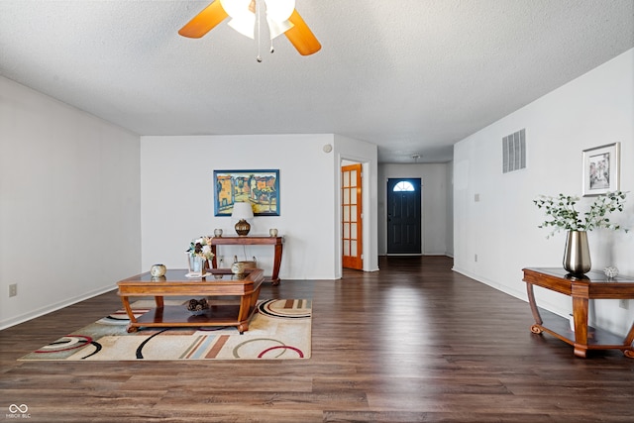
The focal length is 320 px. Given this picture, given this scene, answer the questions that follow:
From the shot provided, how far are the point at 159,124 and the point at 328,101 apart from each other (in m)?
2.67

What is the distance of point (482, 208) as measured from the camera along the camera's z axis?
16.9 ft

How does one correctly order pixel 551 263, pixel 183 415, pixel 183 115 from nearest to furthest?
pixel 183 415 → pixel 551 263 → pixel 183 115

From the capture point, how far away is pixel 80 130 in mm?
4137

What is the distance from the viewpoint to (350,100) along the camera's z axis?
3.79 m

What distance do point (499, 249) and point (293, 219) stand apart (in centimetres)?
320

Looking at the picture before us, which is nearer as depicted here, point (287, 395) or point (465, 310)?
point (287, 395)

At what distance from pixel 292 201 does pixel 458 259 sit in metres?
3.37

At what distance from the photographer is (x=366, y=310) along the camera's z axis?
3637mm

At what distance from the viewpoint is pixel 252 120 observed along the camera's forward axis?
15.2ft

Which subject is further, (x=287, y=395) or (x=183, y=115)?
(x=183, y=115)

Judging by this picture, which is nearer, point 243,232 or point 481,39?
point 481,39

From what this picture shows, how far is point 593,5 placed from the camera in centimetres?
204

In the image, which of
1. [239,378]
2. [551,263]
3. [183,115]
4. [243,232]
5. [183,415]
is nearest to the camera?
[183,415]

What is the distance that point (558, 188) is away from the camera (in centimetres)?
348

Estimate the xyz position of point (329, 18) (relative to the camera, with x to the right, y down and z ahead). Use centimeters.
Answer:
(8, -131, 217)

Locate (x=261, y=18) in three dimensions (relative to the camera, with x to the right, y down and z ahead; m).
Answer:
(-0.39, -1.35, 2.23)

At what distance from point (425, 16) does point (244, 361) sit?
274 cm

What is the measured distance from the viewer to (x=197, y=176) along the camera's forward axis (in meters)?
5.55

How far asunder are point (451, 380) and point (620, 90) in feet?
9.25

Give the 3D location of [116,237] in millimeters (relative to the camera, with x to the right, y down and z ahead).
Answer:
(-3028, 389, 4828)

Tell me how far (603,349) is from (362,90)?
3096 mm

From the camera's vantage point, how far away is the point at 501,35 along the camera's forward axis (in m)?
2.37
